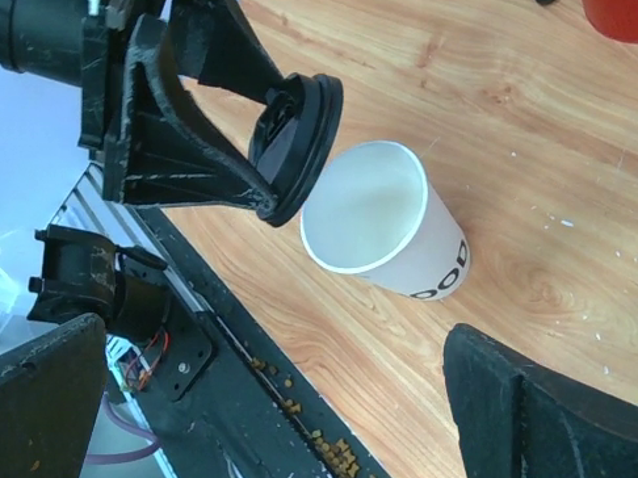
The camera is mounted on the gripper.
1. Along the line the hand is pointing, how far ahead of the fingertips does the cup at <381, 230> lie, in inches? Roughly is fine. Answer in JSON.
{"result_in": 8}
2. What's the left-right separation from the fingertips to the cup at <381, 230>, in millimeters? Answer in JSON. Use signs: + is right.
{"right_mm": 66}
